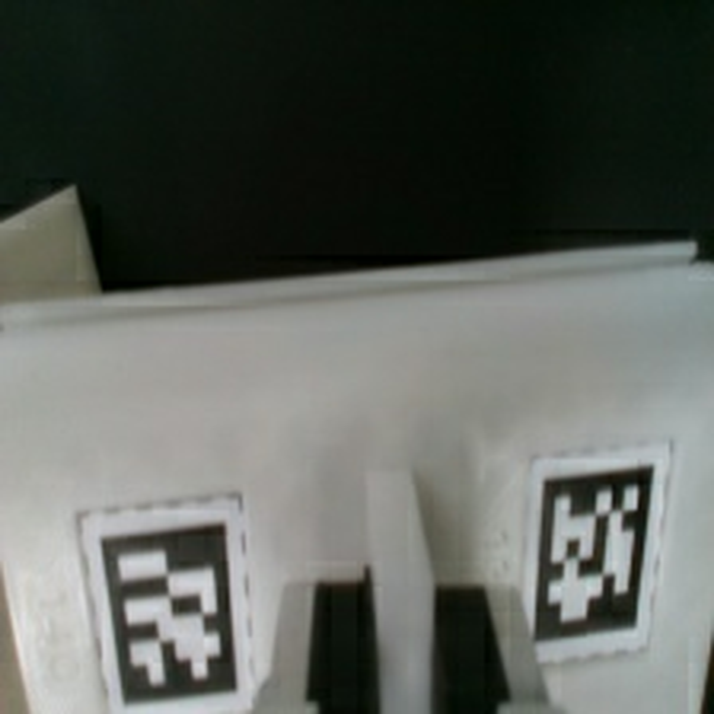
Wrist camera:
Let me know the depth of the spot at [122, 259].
around 13.3 centimetres

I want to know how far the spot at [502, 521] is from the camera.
around 8.7 centimetres

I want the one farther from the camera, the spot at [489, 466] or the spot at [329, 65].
the spot at [329, 65]

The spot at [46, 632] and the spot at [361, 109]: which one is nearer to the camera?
the spot at [46, 632]

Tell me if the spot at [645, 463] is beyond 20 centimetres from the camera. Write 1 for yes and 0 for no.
0

